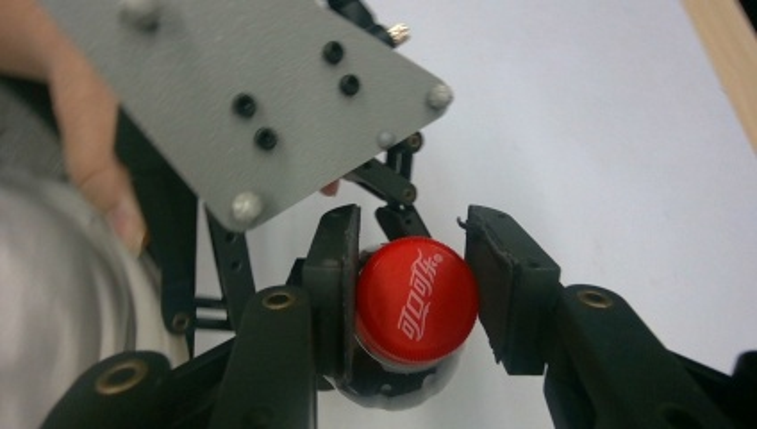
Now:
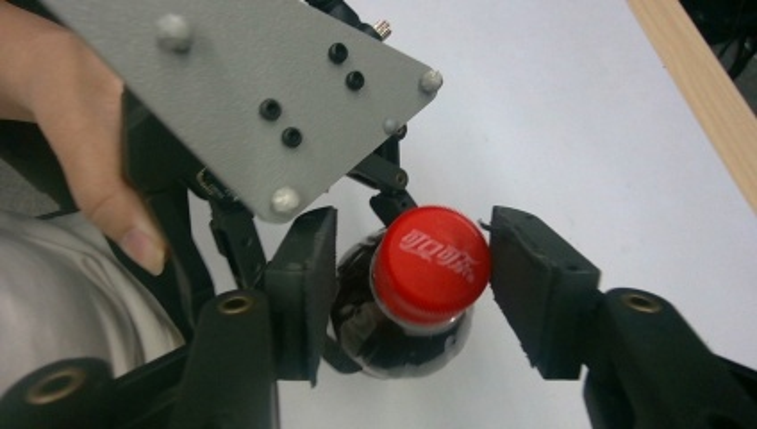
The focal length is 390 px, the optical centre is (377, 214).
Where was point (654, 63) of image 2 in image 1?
[712, 86]
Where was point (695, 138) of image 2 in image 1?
[750, 171]
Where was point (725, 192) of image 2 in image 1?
out of view
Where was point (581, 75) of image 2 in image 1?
[627, 91]
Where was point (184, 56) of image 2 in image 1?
moved
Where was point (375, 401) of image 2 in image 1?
[363, 410]
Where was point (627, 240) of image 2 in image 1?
[659, 274]
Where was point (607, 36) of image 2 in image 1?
[662, 52]
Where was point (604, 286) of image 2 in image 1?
hidden
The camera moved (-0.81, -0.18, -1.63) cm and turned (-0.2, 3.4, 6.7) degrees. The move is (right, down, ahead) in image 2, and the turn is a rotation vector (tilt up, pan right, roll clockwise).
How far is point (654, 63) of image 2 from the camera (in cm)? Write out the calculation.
Match in image 1: (712, 86)
Lens distortion: small
With the camera's turn undone = (712, 86) rotated by (0.2, -3.4, -6.7) degrees = (658, 55)
Parallax in y = 55 − 63 = -8 px, too small to triangulate
Estimated depth ≈ 41.1 cm
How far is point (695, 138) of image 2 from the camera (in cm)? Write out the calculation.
Match in image 1: (750, 171)
Lens distortion: small
With the camera's turn undone = (750, 171) rotated by (0.2, -3.4, -6.7) degrees = (701, 132)
Parallax in x = 701 − 695 = 6 px, too small to triangulate
Estimated depth ≈ 38.1 cm
